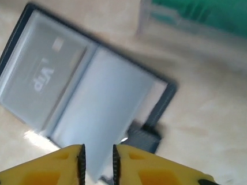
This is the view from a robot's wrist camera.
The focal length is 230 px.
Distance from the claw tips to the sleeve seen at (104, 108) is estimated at 9.6 cm.
